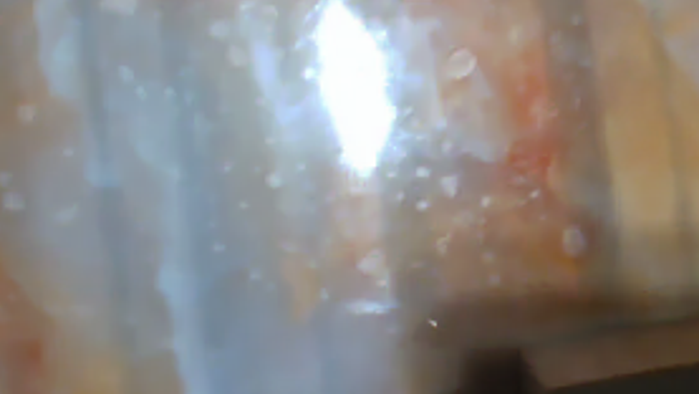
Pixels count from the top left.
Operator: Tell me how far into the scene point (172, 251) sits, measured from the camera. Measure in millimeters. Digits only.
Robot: 277
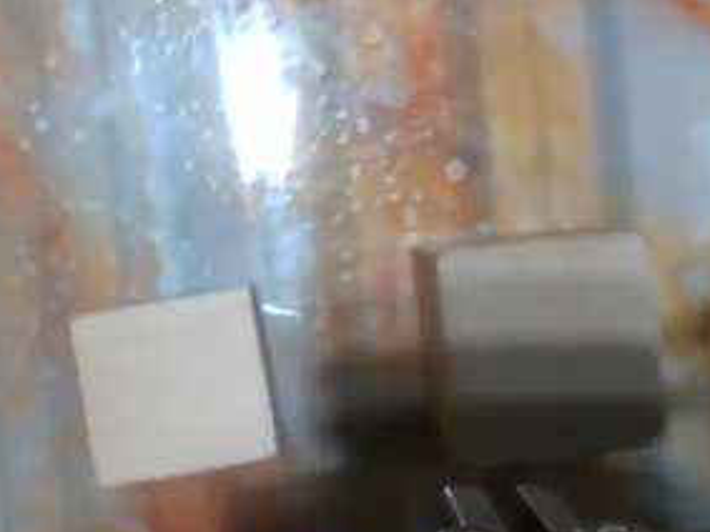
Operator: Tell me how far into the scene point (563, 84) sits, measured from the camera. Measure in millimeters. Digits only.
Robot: 362
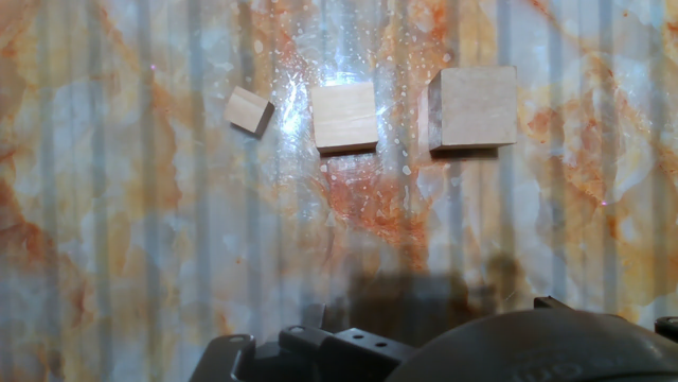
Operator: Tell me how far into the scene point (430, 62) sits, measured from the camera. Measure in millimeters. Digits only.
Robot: 425
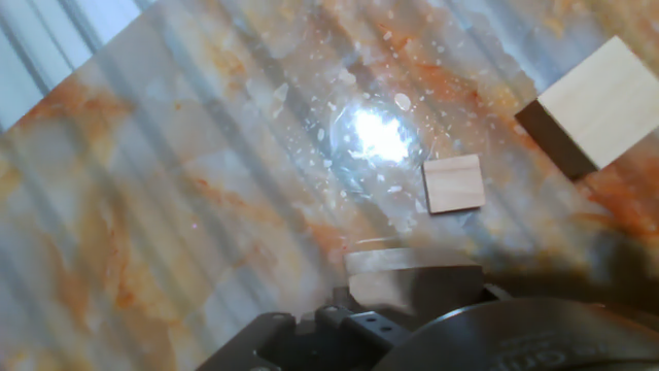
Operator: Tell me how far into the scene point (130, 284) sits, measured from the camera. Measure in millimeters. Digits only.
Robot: 308
